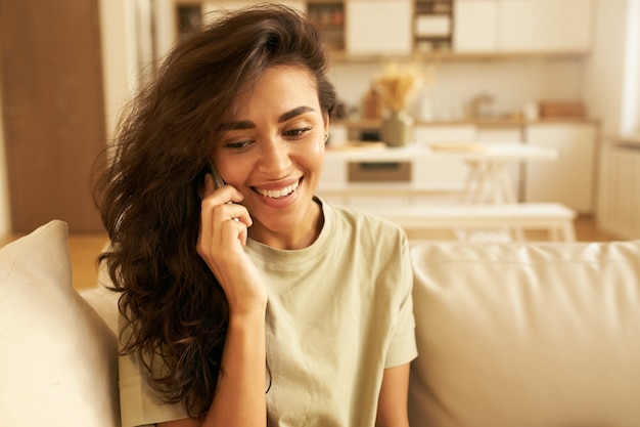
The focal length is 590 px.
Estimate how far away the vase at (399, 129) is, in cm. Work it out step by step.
Edges: (397, 112), (397, 146)
Physical size: about 23.4 cm
Size in pixels = 146 - 112 = 34 px
Depth = focal length * physical size / size in pixels = 590 * 23.4 / 34 = 406.1 cm
